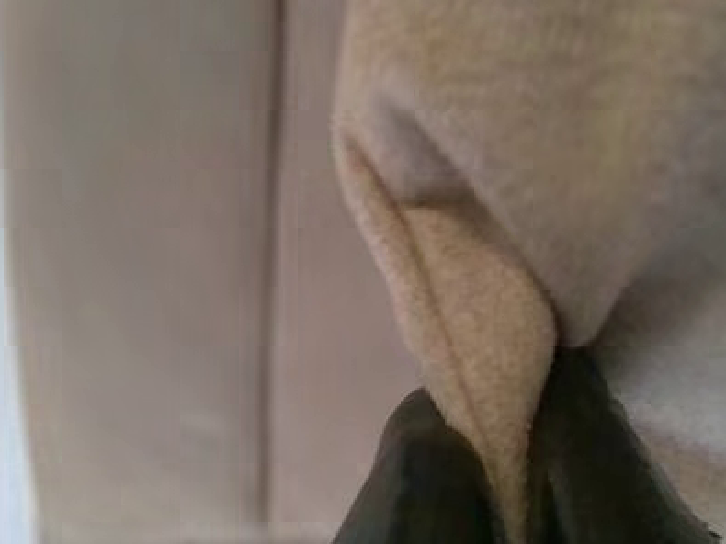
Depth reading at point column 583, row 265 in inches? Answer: Point column 583, row 265 sits about 3.0 inches away.
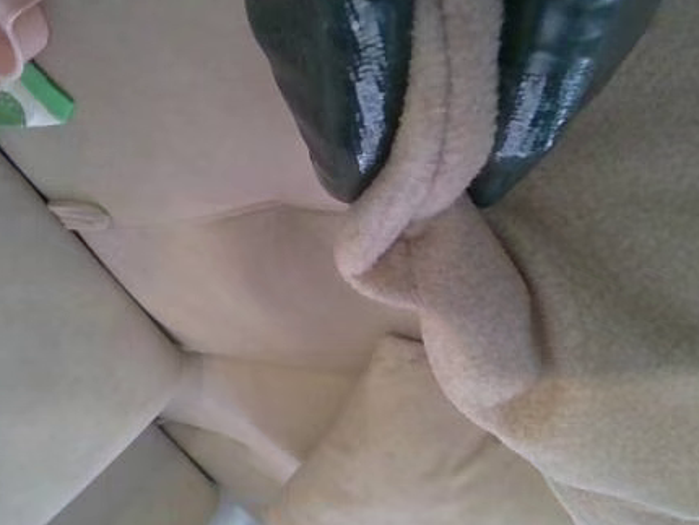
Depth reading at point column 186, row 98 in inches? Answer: Point column 186, row 98 sits about 19.7 inches away.
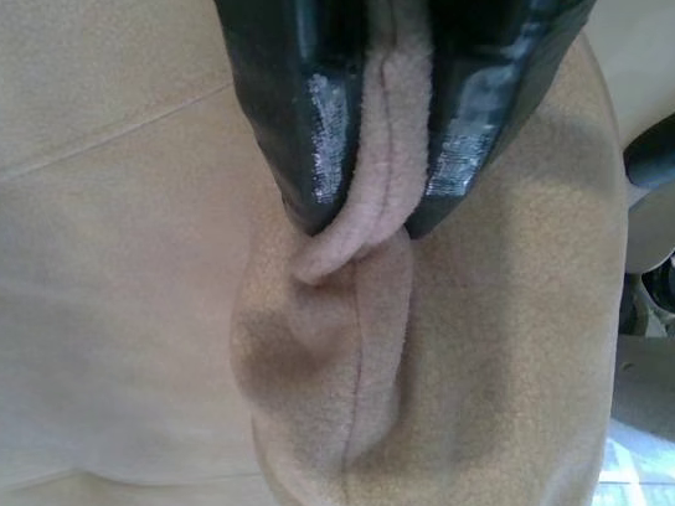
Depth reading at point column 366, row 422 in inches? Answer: Point column 366, row 422 sits about 3.9 inches away.
